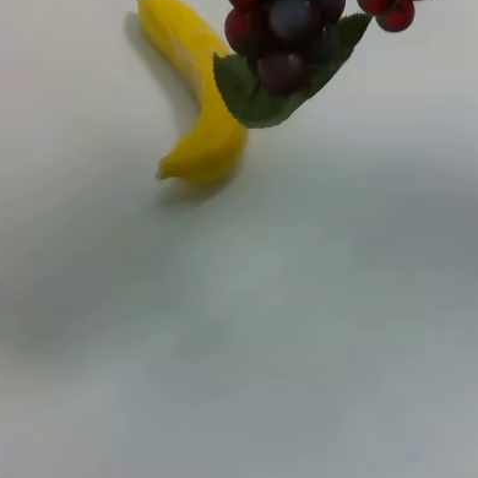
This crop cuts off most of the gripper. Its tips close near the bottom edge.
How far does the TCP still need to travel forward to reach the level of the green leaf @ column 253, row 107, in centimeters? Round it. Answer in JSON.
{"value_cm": 21}
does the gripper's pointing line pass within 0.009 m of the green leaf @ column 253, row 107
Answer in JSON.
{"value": false}
